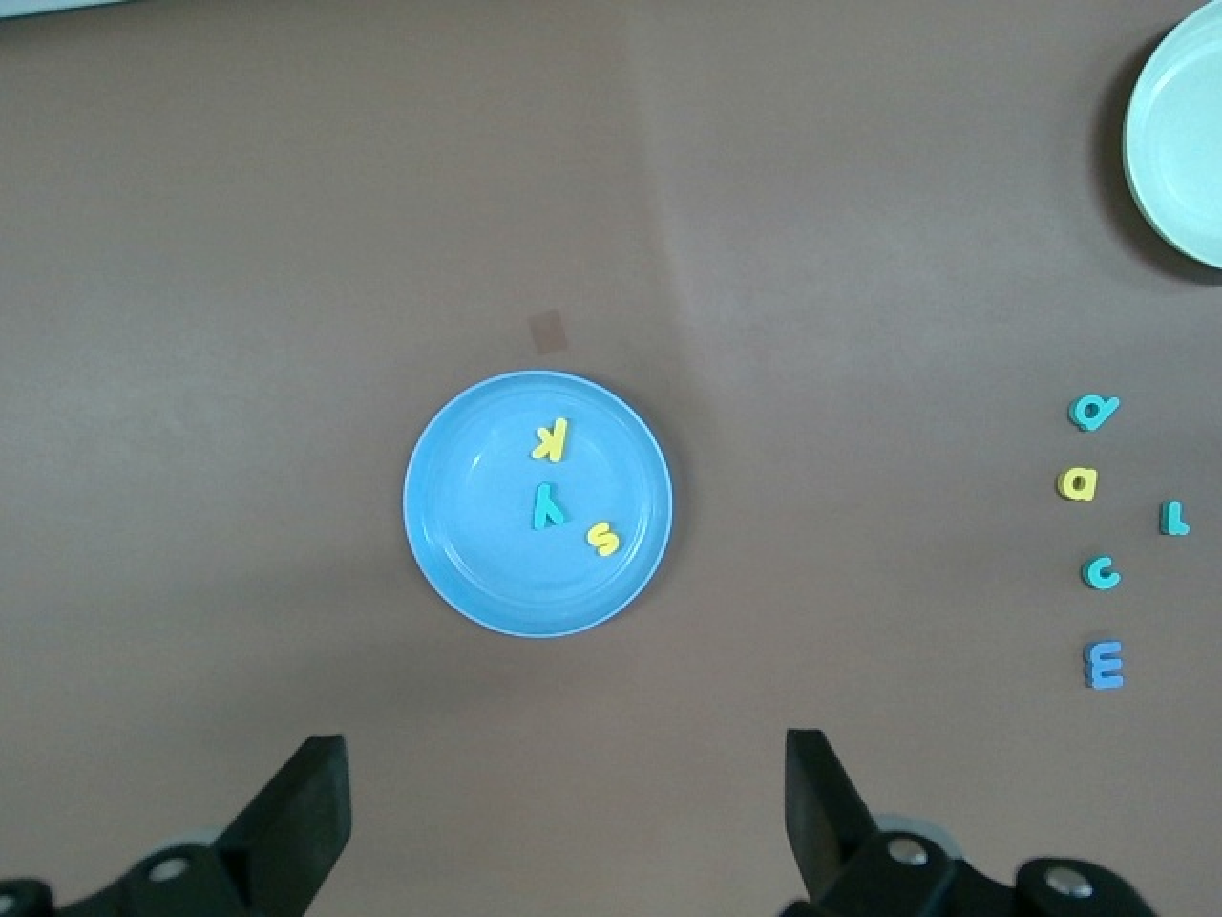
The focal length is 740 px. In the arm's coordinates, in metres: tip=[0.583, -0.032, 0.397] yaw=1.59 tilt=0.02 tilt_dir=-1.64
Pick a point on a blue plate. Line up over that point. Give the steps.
Blue plate: at (468, 554)
Going straight down, the gripper lands at: (613, 503)
Error right in the picture ~ -0.111 m
Error up in the picture ~ -0.038 m
Picture right, in the arm's axes = (cos(yaw), sin(yaw)) = (cos(1.59), sin(1.59)) = (-0.019, 1.000)
Picture up, in the arm's axes = (-sin(yaw), cos(yaw)) = (-1.000, -0.019)
Move = error right * picture right + error up * picture up = -0.111 * (-0.019, 1.000) + (-0.038) * (-1.000, -0.019) = (0.040, -0.110) m
New position = tip + move = (0.583, -0.032) + (0.040, -0.110) = (0.623, -0.142) m
Length of the move = sqrt(0.040**2 + (-0.110)**2) = 0.117 m
Lined up before the move (within 0.02 m)? 0.117 >= 0.02, so no
